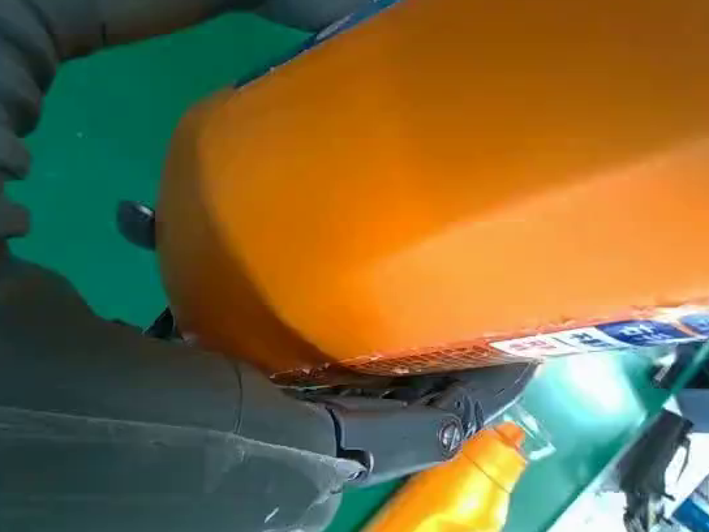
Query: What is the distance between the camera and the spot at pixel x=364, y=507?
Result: Approximately 42.2 centimetres.
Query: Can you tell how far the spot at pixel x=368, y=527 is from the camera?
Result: I'd say 41.5 centimetres.
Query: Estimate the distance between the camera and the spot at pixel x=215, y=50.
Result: About 22.1 centimetres.
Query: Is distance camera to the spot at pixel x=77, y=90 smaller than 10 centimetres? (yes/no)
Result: no
